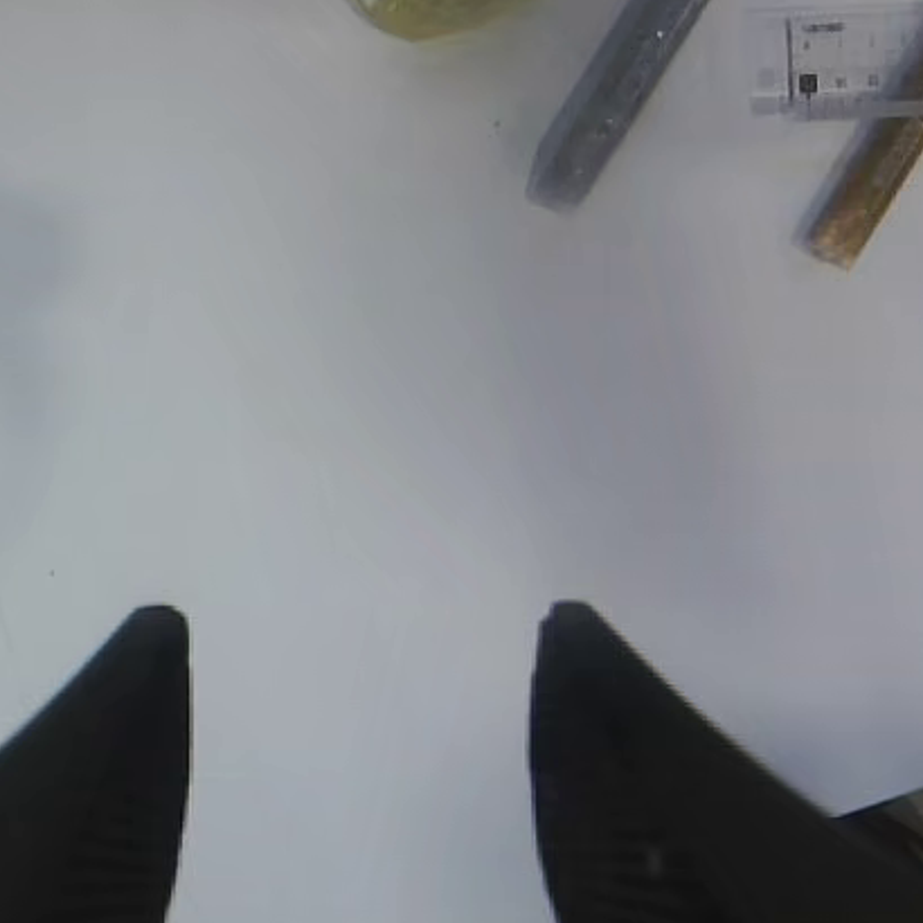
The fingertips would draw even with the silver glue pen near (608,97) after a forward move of 221 millimeters.
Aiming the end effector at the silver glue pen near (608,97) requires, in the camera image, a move up.
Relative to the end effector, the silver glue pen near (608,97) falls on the right.
